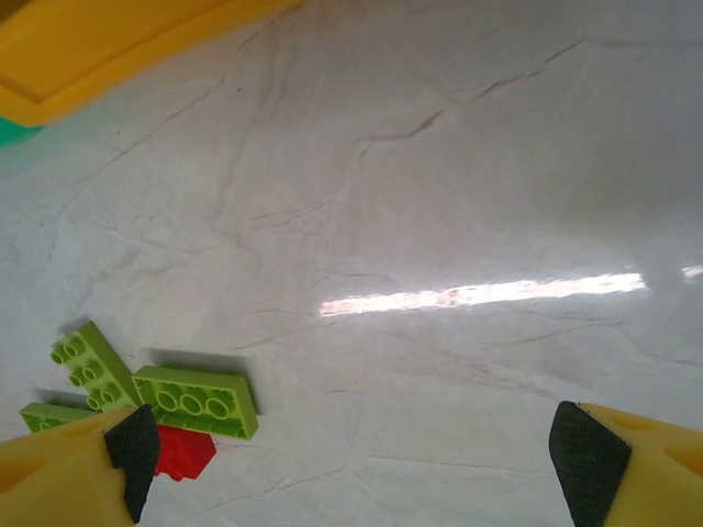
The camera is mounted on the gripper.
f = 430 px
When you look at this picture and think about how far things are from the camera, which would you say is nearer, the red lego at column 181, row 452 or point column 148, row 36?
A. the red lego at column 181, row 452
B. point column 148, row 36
B.
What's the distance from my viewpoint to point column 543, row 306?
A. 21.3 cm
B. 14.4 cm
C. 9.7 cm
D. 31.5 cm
B.
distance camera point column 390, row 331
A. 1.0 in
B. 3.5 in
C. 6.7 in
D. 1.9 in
C.
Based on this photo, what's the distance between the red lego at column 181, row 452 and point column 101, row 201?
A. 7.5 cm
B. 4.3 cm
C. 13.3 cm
C.
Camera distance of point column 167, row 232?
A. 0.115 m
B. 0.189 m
B.
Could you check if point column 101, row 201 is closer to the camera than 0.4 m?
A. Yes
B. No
A.
